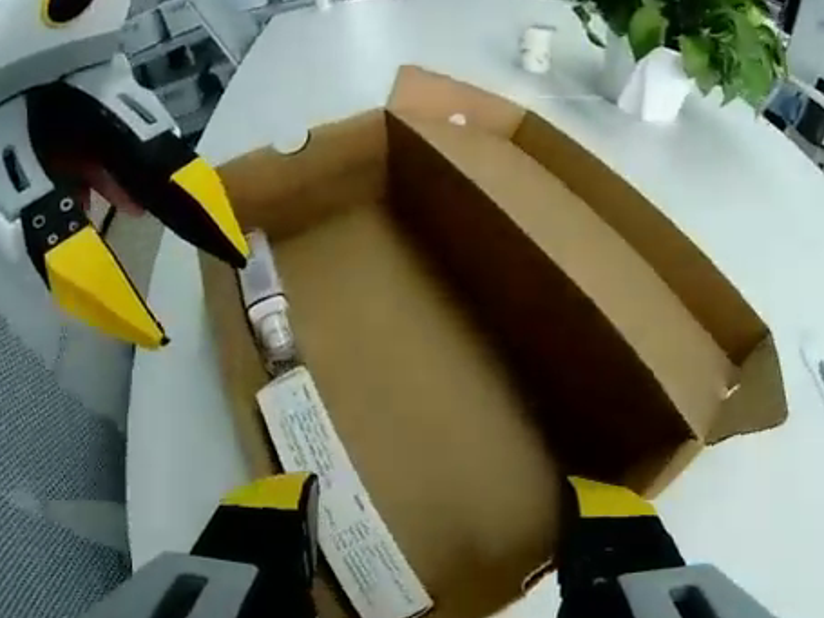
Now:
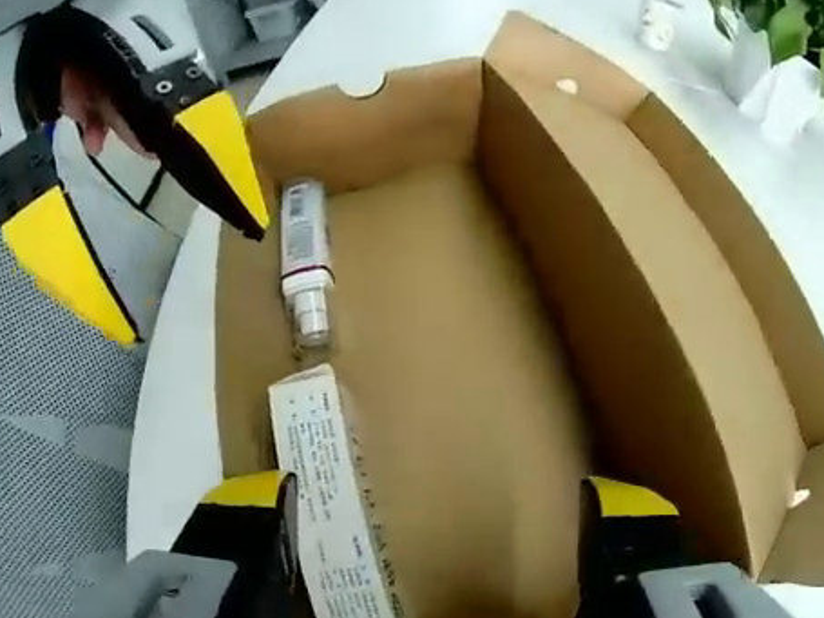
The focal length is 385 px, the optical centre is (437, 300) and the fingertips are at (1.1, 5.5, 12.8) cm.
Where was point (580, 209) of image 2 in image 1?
[487, 219]
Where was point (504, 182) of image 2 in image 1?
[418, 211]
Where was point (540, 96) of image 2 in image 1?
[437, 132]
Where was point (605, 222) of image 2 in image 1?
[511, 224]
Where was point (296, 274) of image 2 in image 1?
[259, 303]
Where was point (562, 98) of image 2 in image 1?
[455, 130]
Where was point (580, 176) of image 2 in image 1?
[483, 192]
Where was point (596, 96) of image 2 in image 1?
[484, 123]
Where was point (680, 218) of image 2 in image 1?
[567, 207]
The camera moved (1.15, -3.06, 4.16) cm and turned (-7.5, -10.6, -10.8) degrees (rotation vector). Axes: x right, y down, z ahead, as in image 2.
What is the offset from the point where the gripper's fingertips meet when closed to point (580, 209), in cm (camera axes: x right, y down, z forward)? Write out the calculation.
Match in image 1: (487, 219)
Lens distortion: too large to triangulate
Depth by eye ~ 15.9 cm
Right of the camera ~ 6.3 cm
Down from the camera ~ -4.1 cm
Offset = (right, down, depth) - fingertips = (6.3, -4.1, 15.9) - (1.1, 5.5, 12.8) = (5.2, -9.6, 3.1) cm
Would closing now pinch that exact spot? no
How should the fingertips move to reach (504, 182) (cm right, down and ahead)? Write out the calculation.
Match in image 1: (418, 211)
Lens distortion: too large to triangulate
Depth by eye ~ 23.3 cm
Right of the camera ~ 4.2 cm
Down from the camera ~ -7.5 cm
Offset = (right, down, depth) - fingertips = (4.2, -7.5, 23.3) - (1.1, 5.5, 12.8) = (3.1, -13.0, 10.5) cm
Would closing now pinch that exact spot? no
